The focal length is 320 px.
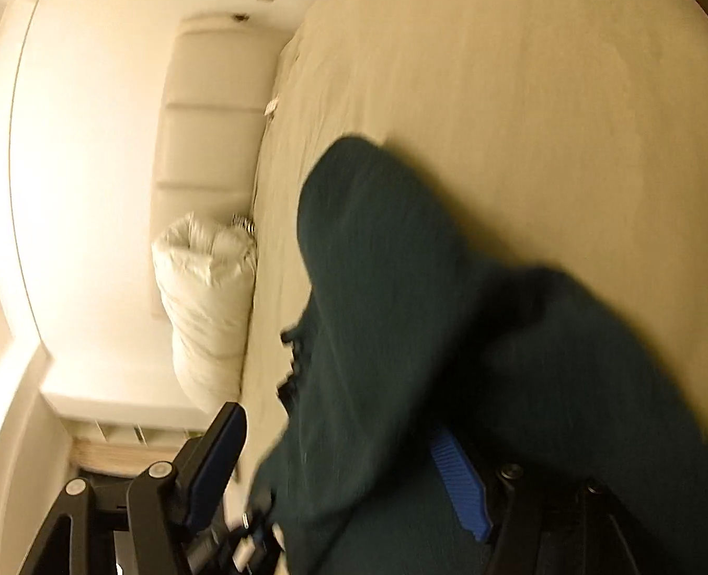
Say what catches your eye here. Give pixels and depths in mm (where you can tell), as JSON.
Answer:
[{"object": "sweater", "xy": [438, 325]}, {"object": "white rolled duvet", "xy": [208, 303], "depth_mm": 1170}]

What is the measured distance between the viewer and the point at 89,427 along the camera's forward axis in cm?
212.3

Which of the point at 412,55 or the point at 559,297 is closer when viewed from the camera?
the point at 559,297

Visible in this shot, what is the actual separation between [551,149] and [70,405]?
314.3 centimetres

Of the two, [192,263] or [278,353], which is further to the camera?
[192,263]

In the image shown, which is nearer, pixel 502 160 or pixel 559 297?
pixel 559 297

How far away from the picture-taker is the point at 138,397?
6.605ft

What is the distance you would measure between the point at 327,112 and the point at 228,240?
3.632ft

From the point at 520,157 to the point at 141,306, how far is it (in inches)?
98.48

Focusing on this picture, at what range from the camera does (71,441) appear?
1.975 meters

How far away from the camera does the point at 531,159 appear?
103 mm

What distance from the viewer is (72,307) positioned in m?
1.810

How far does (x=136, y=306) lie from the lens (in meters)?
1.992

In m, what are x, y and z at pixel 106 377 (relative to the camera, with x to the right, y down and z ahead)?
(-2.034, 0.690, 1.993)

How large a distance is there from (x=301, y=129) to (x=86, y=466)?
11.235 feet

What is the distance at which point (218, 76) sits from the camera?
139.1cm

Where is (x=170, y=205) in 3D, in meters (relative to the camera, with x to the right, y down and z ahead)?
(-1.079, -0.519, 1.648)

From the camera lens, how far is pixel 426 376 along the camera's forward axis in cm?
10.6
